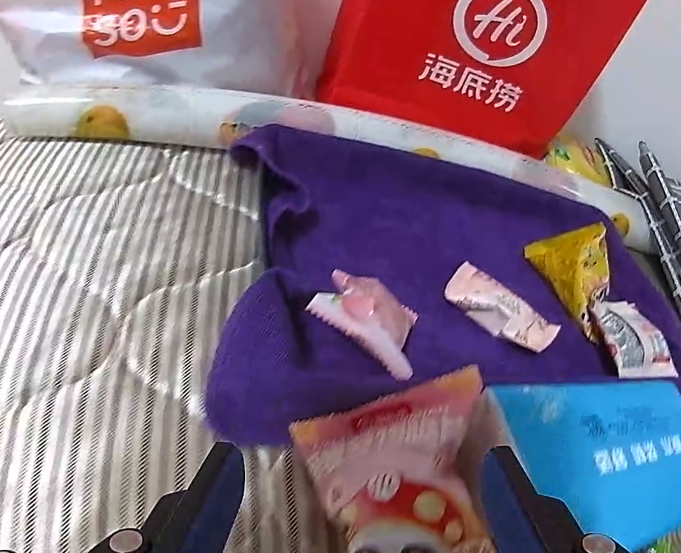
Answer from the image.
Checking the spot at pixel 455,548 against the spot at pixel 87,428, the farther from the camera turns out to be the spot at pixel 87,428.
The straight-line distance between the spot at pixel 501,370 and the spot at pixel 455,548 is 13.8 centimetres.
From the viewpoint of this photo, the spot at pixel 364,540 is 13.6 centimetres away.
